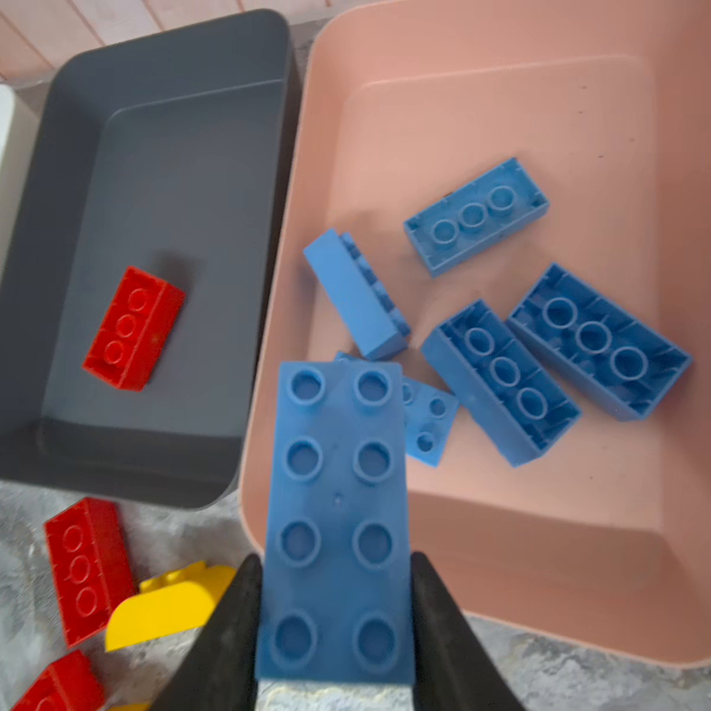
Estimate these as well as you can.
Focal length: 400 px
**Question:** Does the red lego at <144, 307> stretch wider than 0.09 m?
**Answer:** Nope.

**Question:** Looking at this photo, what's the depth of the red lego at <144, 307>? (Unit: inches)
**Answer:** 9.2 in.

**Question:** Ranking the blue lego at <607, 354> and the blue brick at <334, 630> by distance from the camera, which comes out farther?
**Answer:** The blue lego.

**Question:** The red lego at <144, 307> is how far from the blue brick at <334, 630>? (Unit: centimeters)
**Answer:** 20.5 cm.

